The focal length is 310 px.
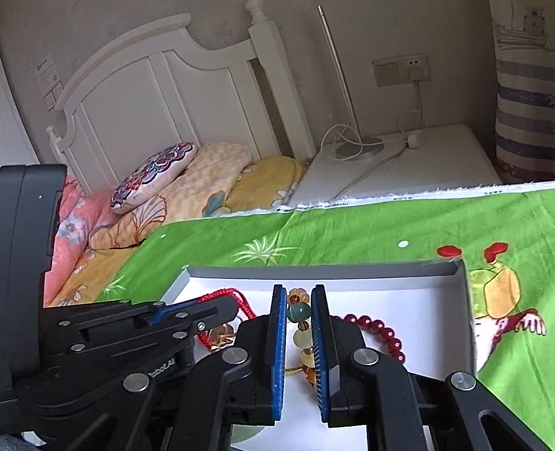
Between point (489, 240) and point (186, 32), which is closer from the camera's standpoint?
point (489, 240)

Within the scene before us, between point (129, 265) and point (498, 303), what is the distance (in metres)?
0.496

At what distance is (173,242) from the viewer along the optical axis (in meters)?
0.489

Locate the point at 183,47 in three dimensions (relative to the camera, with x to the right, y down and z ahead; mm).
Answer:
(-349, -638, 968)

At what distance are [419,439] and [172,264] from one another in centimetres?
42.1

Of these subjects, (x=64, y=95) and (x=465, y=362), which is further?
(x=64, y=95)

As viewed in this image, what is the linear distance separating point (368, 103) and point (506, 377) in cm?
93.0

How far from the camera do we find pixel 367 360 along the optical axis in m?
0.075

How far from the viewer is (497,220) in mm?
275

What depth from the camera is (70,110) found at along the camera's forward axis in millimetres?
1326

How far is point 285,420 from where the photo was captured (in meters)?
0.192

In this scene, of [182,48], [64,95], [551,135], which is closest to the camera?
[551,135]

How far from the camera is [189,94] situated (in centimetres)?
107.7

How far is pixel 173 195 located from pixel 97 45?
93.5 cm

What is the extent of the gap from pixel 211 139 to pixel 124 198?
1.334ft

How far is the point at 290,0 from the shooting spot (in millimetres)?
802

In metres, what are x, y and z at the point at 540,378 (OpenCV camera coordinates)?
(0.174, 0.105, 0.135)

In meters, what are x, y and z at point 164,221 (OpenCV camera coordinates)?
(-0.319, -0.009, 0.848)

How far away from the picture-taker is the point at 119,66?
3.569 feet

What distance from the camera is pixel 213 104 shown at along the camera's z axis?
1.073 m

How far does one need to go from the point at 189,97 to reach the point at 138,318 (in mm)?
1090

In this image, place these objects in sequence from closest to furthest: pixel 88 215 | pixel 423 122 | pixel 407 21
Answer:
pixel 407 21
pixel 423 122
pixel 88 215

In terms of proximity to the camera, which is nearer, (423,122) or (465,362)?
(465,362)
